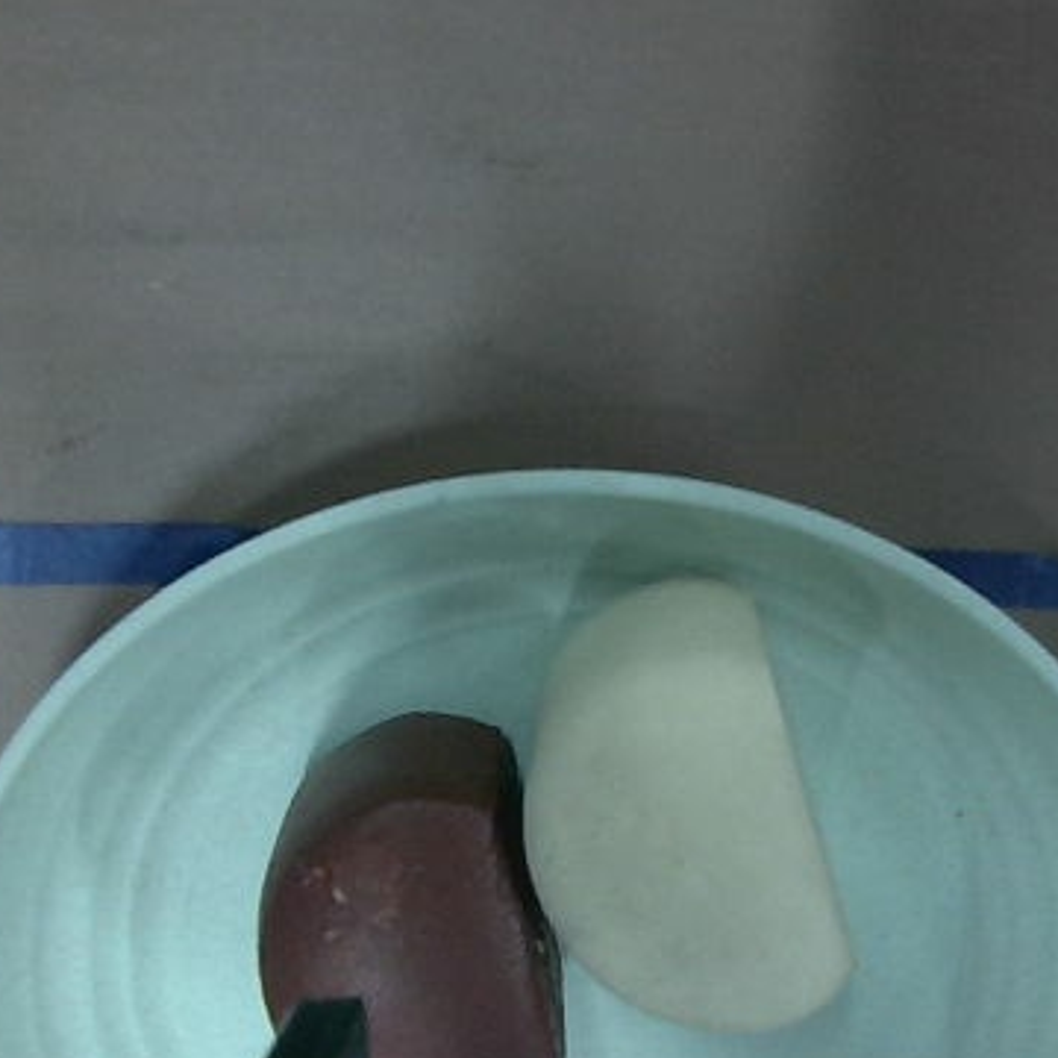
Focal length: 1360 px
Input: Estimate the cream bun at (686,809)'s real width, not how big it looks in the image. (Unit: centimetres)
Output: approximately 3.9 cm
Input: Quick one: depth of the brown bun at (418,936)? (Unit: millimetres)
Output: approximately 189 mm
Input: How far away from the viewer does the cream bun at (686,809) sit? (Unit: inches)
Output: approximately 7.2 in
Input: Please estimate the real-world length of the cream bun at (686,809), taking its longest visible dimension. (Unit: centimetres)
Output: approximately 6.4 cm
